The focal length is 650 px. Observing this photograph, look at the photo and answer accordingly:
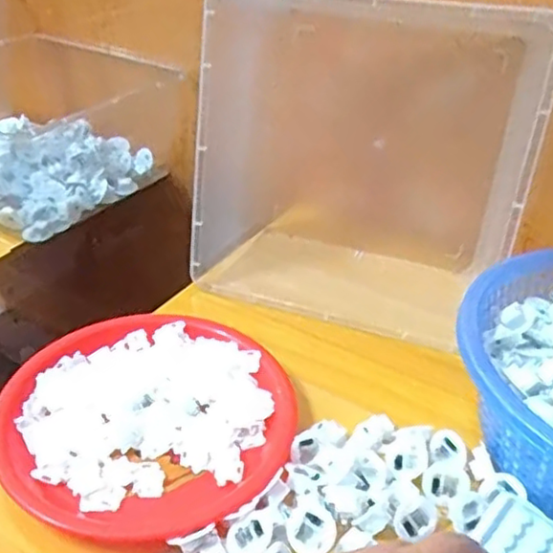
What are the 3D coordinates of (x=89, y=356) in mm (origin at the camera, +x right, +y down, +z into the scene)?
(-166, 71, 572)

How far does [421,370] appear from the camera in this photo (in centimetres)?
59.8

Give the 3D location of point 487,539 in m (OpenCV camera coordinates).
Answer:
(0.131, 0.163, 0.409)

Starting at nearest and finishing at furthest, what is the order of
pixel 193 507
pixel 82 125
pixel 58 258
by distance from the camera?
pixel 193 507
pixel 82 125
pixel 58 258

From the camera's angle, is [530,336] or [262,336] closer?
[530,336]

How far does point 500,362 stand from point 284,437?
0.583 ft

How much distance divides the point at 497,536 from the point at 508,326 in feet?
0.568

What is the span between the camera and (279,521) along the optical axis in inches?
17.43

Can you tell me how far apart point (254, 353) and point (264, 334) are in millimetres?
57

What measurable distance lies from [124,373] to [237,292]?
16.8 cm

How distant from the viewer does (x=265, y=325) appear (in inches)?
24.97

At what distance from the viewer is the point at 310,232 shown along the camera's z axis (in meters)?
0.785

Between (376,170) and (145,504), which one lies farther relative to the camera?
(376,170)

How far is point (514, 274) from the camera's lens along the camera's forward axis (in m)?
0.547

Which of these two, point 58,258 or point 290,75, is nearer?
point 290,75

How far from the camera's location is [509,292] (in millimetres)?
556

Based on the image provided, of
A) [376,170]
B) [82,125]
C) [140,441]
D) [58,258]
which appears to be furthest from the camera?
[58,258]

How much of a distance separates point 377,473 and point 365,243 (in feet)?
1.092

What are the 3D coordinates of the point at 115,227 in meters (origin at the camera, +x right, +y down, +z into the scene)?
(-0.384, -0.117, 1.538)

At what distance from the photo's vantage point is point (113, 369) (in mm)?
559

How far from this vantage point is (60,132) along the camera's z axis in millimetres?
868

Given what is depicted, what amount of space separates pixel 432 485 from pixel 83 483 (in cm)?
25.4

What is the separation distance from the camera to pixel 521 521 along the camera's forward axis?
420 millimetres
